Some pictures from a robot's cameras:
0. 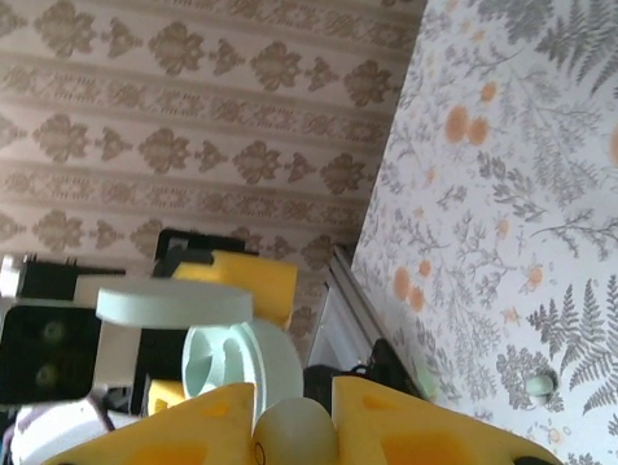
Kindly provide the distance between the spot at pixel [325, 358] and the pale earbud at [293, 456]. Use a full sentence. Measured in 3D, the distance from the spot at pixel [325, 358] to the pale earbud at [293, 456] is 78.4 cm.
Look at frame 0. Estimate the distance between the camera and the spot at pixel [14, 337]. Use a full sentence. The depth of the spot at pixel [14, 337] is 19.3 cm.
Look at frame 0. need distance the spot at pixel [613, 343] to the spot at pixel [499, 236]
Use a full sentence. The vector from the spot at pixel [613, 343] to the spot at pixel [499, 236] has a length of 14.1 cm.
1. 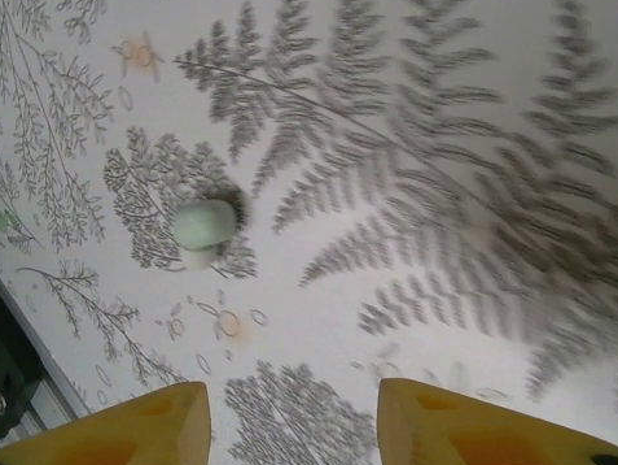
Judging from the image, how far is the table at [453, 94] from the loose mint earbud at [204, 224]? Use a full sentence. Taking depth into account, the table at [453, 94] and the loose mint earbud at [204, 224] are 8.1 cm apart.
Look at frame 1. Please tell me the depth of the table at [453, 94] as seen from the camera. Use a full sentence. Relative to the camera, the table at [453, 94] sits at a depth of 12.1 cm.
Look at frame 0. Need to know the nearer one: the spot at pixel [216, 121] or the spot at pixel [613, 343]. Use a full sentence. Of the spot at pixel [613, 343] and the spot at pixel [216, 121], the one nearer the lens is the spot at pixel [613, 343].
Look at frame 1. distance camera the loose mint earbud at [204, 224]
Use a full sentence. The distance from the camera to the loose mint earbud at [204, 224] is 15.4 cm.
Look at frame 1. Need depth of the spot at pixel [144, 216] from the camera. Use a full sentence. Looking through the camera, the spot at pixel [144, 216] is about 18.5 cm away.
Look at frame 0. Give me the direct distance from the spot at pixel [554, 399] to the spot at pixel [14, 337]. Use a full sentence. Taking depth into account, the spot at pixel [554, 399] and the spot at pixel [14, 337] are 37.7 cm apart.
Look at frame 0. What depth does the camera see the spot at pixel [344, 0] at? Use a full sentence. The spot at pixel [344, 0] has a depth from the camera of 66.7 cm.
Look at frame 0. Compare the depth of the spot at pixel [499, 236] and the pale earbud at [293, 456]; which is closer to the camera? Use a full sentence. In the comparison between the spot at pixel [499, 236] and the pale earbud at [293, 456], the closer to the camera is the pale earbud at [293, 456].
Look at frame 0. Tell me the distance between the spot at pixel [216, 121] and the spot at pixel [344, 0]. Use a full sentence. The vector from the spot at pixel [216, 121] to the spot at pixel [344, 0] has a length of 23.9 cm.
